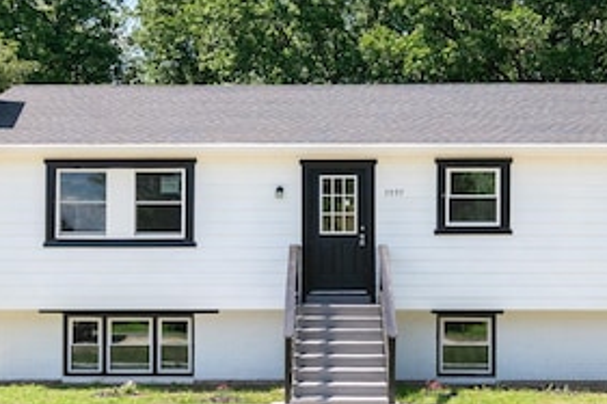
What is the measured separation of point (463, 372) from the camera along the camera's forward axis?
1731cm

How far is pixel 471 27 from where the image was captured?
33.1m

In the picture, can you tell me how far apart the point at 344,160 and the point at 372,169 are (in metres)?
0.55

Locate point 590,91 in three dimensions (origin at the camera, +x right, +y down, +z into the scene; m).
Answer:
(6.29, -2.41, 19.86)

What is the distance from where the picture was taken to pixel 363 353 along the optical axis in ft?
51.6

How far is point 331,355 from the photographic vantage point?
619 inches

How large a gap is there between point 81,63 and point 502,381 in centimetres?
2913

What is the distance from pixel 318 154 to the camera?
1719 cm

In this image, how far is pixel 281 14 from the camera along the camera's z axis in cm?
3736

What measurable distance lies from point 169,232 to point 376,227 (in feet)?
12.7

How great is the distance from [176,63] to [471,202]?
1004 inches

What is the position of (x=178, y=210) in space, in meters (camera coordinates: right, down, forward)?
(-2.31, 0.16, 17.50)

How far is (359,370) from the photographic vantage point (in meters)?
15.4

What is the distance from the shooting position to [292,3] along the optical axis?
37837 mm

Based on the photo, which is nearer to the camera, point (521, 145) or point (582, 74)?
point (521, 145)

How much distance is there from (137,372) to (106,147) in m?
4.30

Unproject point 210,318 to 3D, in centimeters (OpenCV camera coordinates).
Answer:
(-174, 222, 1773)

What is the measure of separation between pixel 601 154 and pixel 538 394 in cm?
458

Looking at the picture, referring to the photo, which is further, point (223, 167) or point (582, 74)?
point (582, 74)

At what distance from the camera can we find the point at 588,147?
649 inches

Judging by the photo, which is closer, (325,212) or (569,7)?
(325,212)
